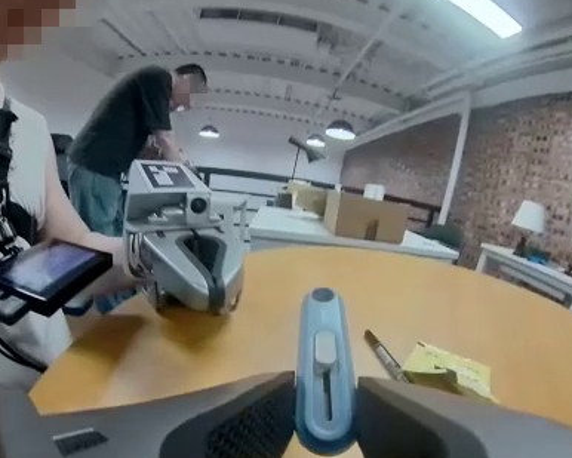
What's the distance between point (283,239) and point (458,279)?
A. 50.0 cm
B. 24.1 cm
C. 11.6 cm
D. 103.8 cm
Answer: A
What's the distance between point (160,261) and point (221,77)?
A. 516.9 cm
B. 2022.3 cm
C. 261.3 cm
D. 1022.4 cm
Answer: A
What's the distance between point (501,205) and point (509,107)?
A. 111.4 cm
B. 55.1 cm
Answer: A
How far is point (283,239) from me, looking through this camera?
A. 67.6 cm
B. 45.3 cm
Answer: A
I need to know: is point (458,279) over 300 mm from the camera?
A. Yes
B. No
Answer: A
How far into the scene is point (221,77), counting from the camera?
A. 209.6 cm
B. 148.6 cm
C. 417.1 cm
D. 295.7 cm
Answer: C
